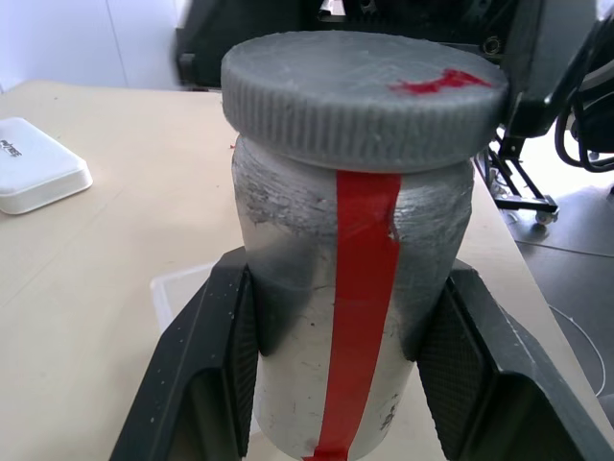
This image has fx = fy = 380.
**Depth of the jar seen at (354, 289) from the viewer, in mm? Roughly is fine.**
63

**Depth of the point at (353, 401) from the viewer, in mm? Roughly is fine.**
82

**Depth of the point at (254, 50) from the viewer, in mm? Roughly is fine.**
65

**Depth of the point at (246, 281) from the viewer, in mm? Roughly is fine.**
75

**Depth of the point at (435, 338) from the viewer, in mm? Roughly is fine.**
76

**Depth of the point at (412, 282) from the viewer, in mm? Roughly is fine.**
64

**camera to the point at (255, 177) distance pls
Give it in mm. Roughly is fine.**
62

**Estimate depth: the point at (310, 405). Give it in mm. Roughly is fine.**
84

